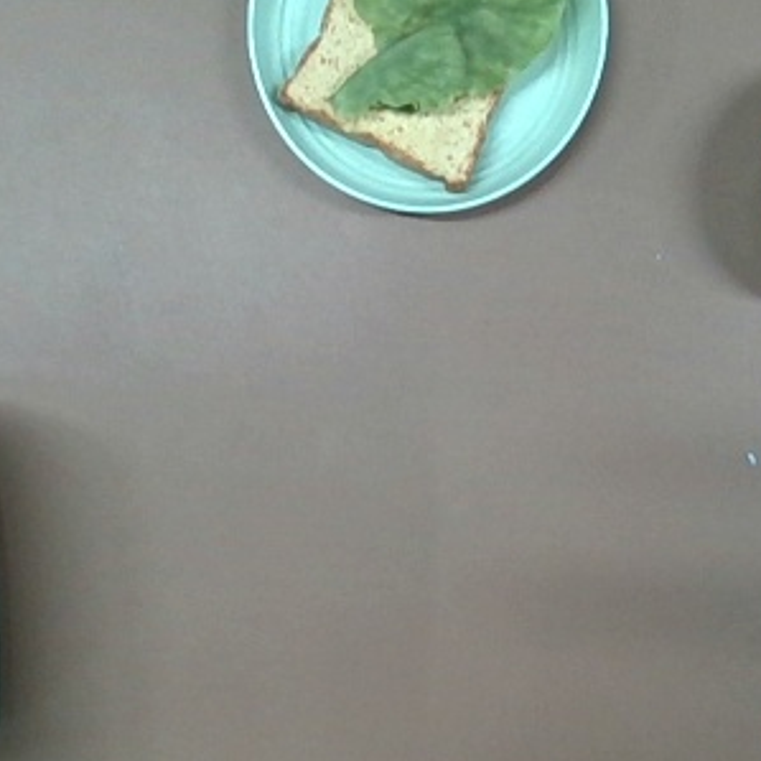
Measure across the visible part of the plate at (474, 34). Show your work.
True size ≈ 20.0 cm
Edge pixels: (248, 34), (607, 34)
Size in pixels = 607 - 248 = 359 px
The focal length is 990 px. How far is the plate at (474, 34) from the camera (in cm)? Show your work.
Depth = focal length × true size / size in pixels = 990 × 20.0 / 359 = 55.2 cm
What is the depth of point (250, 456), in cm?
60.2
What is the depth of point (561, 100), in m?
0.558
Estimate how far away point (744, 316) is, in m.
0.583
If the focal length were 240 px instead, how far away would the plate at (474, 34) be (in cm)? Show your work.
Depth = focal length × true size / size in pixels = 240 × 20.0 / 359 = 13.4 cm
